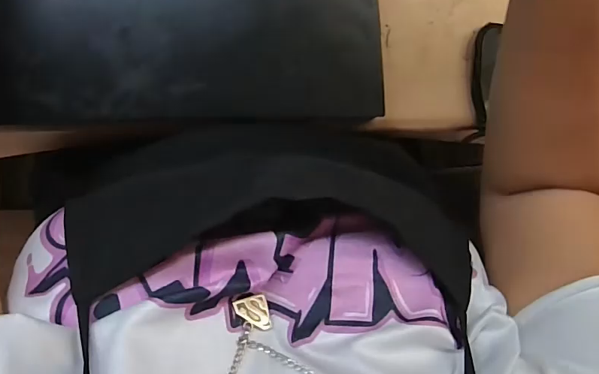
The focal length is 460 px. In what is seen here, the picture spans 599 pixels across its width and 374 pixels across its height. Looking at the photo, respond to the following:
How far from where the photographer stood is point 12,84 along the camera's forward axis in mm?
327

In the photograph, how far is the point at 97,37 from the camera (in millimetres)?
338

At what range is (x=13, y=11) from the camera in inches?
12.49

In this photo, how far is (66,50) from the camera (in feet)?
1.09

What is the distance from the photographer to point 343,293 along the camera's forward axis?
230 mm

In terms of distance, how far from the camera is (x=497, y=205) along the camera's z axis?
1.044 ft

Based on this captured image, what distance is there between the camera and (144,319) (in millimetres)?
194
